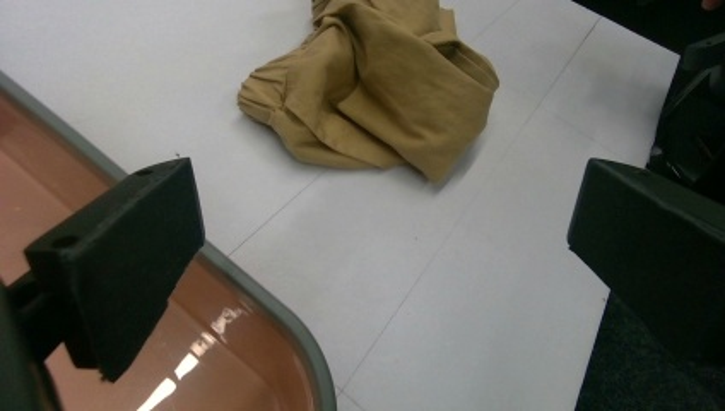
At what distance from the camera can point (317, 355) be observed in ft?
0.343

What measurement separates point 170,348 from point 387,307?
11.1 cm

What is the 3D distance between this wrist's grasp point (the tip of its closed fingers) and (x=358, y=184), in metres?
0.144

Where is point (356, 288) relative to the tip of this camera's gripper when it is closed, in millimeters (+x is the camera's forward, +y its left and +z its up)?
(104, 8, -52)

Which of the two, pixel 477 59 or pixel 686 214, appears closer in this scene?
pixel 686 214

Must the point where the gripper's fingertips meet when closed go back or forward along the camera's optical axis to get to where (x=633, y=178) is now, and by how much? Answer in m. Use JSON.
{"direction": "back", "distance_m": 0.033}

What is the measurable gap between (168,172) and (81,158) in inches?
3.19

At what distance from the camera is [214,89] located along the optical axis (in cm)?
26.9

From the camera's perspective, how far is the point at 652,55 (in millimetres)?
454

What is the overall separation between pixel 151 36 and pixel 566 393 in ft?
1.221

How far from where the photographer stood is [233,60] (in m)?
0.289

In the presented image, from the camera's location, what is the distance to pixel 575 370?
0.214 m

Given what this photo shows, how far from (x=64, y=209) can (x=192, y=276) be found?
114 millimetres

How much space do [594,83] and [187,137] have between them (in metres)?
0.402

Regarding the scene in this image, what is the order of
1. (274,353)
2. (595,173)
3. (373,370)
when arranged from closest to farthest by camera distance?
(595,173)
(274,353)
(373,370)

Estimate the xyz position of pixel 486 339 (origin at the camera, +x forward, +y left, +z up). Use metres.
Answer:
(0.212, -0.071, -0.077)

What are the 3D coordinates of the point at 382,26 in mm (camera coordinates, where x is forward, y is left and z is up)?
(231, -12, 112)

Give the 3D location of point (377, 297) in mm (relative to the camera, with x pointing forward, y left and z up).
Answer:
(212, -8, -52)

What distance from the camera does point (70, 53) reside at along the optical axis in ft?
0.848

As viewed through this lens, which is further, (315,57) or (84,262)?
(315,57)

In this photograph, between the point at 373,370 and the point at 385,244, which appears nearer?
the point at 373,370

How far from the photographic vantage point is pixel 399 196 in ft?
0.832

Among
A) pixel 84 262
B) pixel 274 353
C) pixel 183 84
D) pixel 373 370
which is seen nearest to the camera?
pixel 84 262

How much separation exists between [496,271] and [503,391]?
7.1 centimetres

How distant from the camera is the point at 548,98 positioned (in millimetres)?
357

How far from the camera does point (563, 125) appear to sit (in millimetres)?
339

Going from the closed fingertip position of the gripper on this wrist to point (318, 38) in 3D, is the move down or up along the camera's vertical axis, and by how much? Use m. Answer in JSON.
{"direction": "up", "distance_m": 0.107}
